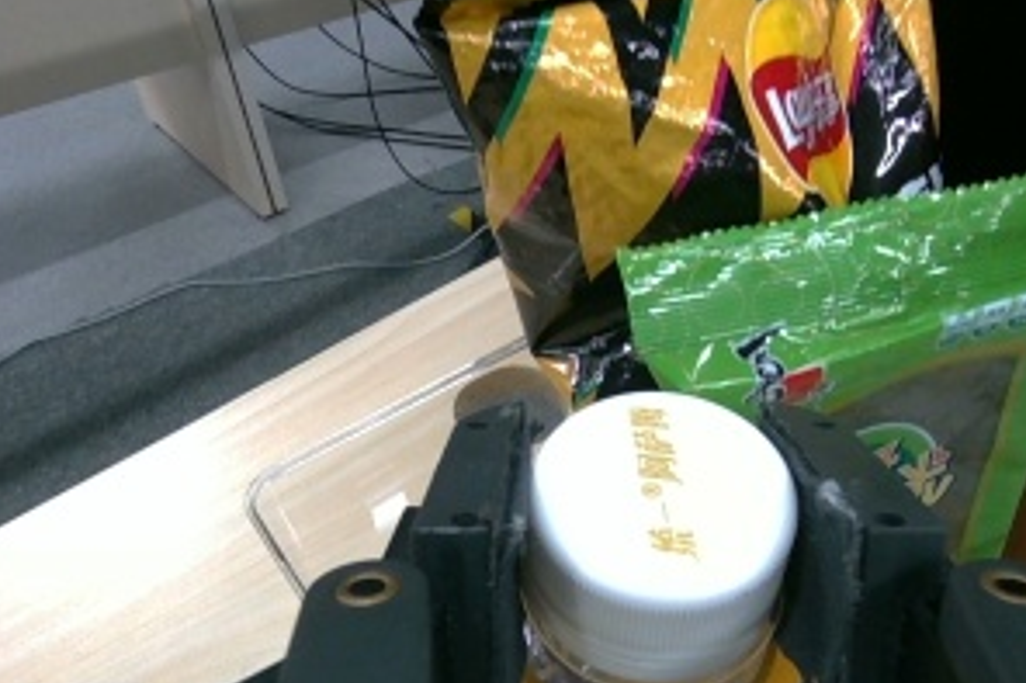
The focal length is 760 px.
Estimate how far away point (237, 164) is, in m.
1.469
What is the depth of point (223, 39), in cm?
126.6
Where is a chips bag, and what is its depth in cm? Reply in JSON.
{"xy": [892, 313], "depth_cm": 16.3}
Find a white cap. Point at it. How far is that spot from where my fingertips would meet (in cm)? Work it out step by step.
Where the fingertips would meet: pixel (645, 459), depth ≈ 11.4 cm
White cap: pixel (660, 480), depth ≈ 8.2 cm
Ahead = object depth - fingertip depth = 8.2 - 11.4 = -3.2 cm
Right of the fingertips ≈ -0.1 cm
Down from the fingertips ≈ 0.0 cm
Straight-line distance = √(ahead² + right² + down²) = √((-3.2)² + (-0.1)² + 0.0²) = 3.2 cm
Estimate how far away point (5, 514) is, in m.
1.052
